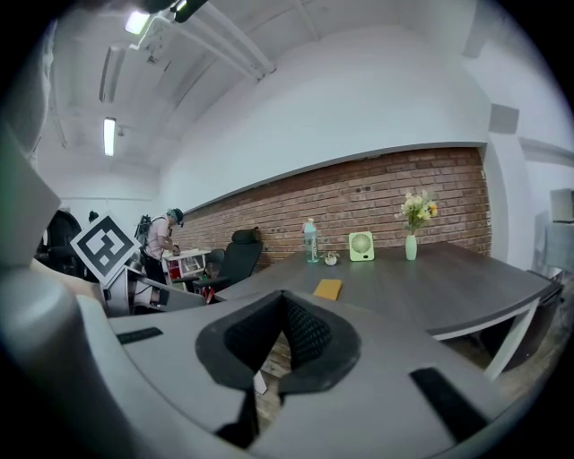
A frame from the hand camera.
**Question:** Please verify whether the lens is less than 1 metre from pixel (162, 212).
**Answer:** no

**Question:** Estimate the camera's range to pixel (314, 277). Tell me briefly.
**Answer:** Estimated at 0.58 metres.

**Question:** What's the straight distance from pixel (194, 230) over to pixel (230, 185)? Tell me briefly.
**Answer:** Somewhere around 1.32 metres.

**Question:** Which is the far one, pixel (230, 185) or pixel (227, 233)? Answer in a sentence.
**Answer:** Pixel (227, 233) is further away.

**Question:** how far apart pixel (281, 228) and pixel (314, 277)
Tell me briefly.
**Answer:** approx 0.72 metres

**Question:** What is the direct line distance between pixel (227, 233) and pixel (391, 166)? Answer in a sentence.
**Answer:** They're about 1.79 metres apart.

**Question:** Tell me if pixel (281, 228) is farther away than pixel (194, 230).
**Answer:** no

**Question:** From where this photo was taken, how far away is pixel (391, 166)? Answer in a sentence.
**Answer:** Pixel (391, 166) sits about 0.79 metres away.

